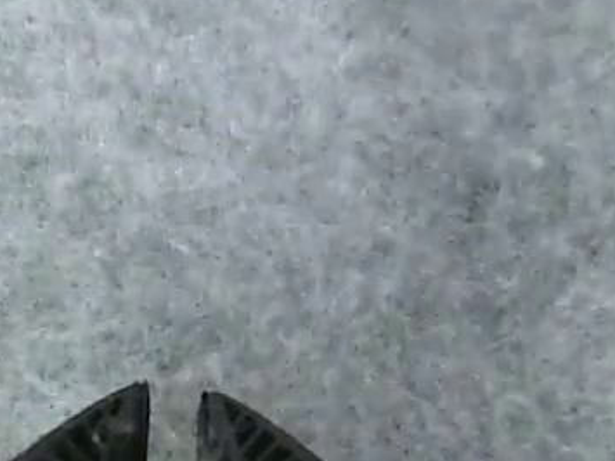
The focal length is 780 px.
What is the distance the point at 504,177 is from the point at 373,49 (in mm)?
36

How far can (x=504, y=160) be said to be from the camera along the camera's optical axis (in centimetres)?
15.9

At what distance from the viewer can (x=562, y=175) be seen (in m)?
0.160

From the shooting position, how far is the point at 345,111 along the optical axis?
0.512 feet

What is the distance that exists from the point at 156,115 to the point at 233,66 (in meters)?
0.018

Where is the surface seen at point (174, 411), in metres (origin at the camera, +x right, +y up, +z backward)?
(-0.025, -0.034, -0.144)

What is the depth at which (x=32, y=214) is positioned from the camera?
0.484ft

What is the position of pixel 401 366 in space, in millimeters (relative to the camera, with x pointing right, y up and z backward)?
(18, -26, -150)

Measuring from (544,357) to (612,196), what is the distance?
34mm

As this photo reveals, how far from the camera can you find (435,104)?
0.158 m

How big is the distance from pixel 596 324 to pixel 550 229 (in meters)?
0.020

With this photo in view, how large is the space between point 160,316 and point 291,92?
5.1 cm

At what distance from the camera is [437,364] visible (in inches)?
5.96

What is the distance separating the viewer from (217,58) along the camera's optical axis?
0.155 m

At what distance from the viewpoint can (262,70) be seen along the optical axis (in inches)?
6.13

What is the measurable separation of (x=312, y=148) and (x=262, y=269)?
0.026m

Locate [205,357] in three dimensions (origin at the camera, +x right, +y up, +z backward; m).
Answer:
(-0.019, -0.024, -0.146)

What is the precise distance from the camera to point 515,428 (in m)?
0.152
